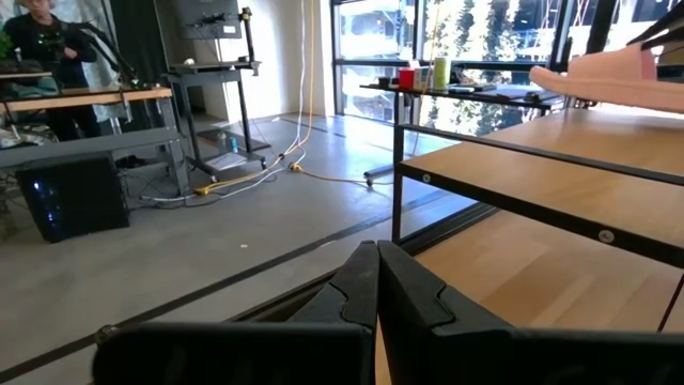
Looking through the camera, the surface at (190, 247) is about 1.87 m away.
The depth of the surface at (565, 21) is 2.54 m.
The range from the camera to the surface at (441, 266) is 0.33 m.
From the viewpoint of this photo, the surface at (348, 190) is 2.52 m away.
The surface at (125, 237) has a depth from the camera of 1.96 m.
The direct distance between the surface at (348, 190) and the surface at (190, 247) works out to 1.13 m.
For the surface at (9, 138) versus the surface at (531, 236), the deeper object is the surface at (9, 138).
